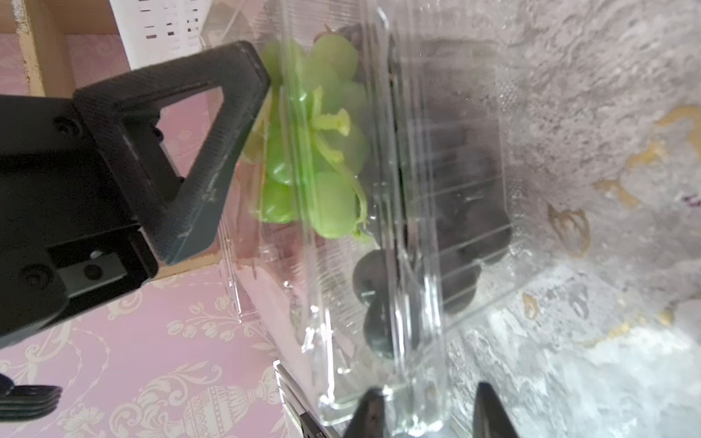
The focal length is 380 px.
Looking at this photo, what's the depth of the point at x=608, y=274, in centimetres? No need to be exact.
That's 10 cm.
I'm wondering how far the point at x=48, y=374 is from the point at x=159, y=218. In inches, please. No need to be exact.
Somewhere around 27 in.
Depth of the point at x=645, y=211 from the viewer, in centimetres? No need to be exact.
Its depth is about 8 cm.
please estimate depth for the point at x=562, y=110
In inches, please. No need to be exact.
4 in, roughly.
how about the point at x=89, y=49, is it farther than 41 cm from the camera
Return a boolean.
true
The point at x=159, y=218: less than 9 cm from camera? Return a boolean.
false
